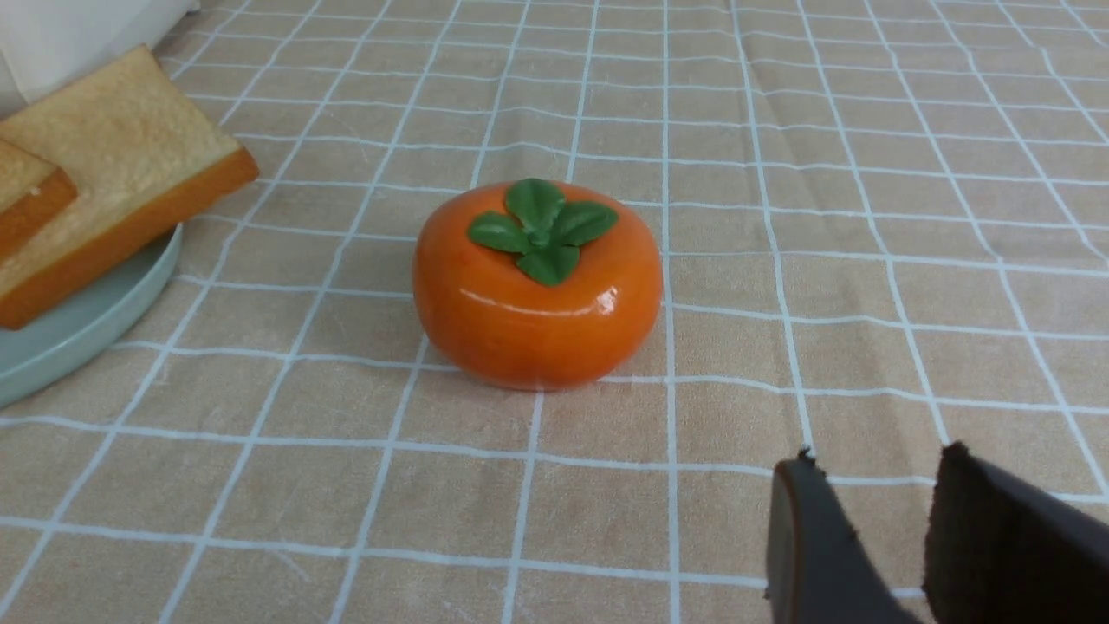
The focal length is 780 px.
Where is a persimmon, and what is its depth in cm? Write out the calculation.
Location: (537, 263)
Opposite edges: (412, 284), (662, 284)
Apparent size = 662 - 412 = 250 px
Actual size: about 8.7 cm
Distance = focal length * actual size / apparent size = 780 * 8.7 / 250 = 27.1 cm
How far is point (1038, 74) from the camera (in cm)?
49.1
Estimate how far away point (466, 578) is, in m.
0.240
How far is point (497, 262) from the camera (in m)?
0.261
